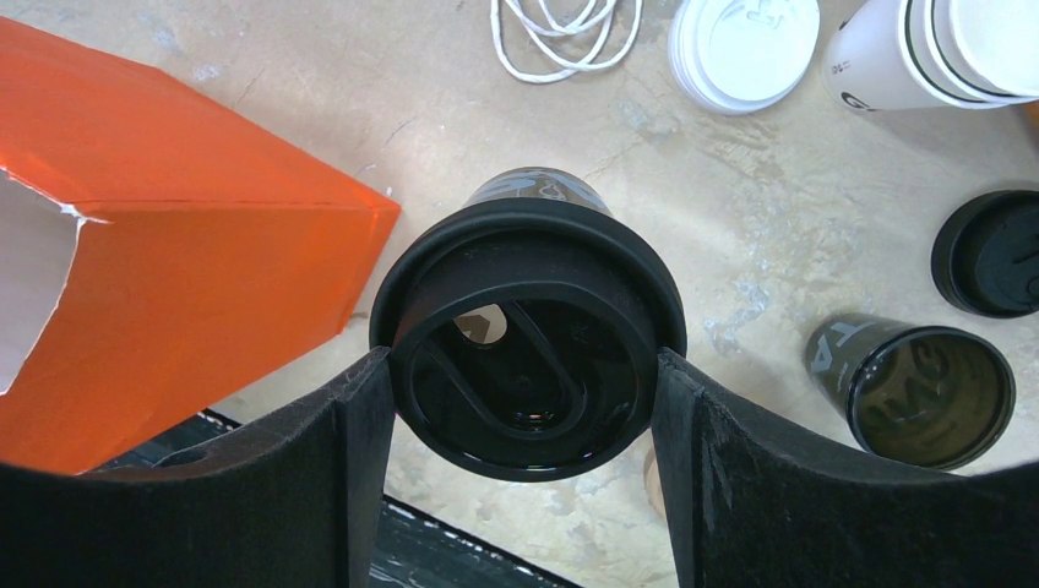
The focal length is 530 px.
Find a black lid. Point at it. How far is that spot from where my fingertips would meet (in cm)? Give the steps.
Where the fingertips would meet: pixel (523, 357), depth ~ 15.0 cm
Black lid: pixel (986, 244), depth ~ 34.9 cm
Ahead = object depth - fingertip depth = 34.9 - 15.0 = 19.9 cm
Right of the fingertips ~ 30.5 cm
Down from the fingertips ~ -5.4 cm
Total distance = sqrt(ahead**2 + right**2 + down**2) = sqrt(19.9**2 + 30.5**2 + (-5.4)**2) = 36.8 cm
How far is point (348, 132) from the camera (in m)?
0.387
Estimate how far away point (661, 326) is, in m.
0.139
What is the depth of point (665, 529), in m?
0.440
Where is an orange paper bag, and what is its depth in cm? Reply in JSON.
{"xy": [192, 241], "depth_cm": 18.8}
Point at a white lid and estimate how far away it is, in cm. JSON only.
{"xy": [994, 25], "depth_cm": 22.3}
